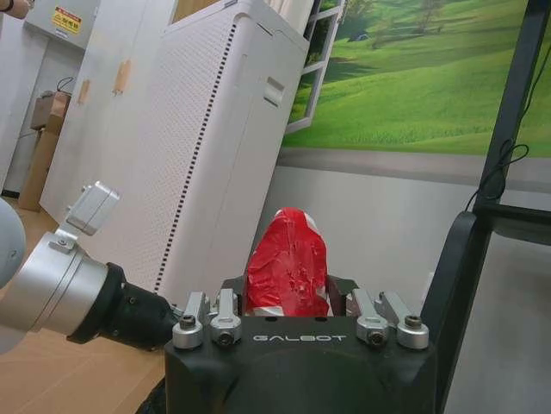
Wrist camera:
Query: Estimate, in the real 3D scene, the distance from the spot at column 348, row 227 to the spot at column 48, row 313. Roughly is fine.
Result: 990 millimeters
Query: Which has the lower depth value, the spot at column 37, row 316 or the spot at column 42, row 153?
Result: the spot at column 37, row 316
Query: The spot at column 48, row 313 or the spot at column 241, row 235: which one is farther away from the camera?
Result: the spot at column 241, row 235
Query: More than 460 millimeters between the camera and the spot at column 37, row 387? Write 1 for yes and 0 for no.
Result: 1
Query: the depth at the spot at column 348, row 227? Roughly is fine.
Result: 1142 millimeters
Query: Please report the distance between the lens and the spot at column 482, row 216. Roughly is fine.
Result: 612 millimeters
Query: How far do you reckon the spot at column 241, row 235 is from the spot at column 482, row 216? Roughly is fine.
Result: 659 millimeters
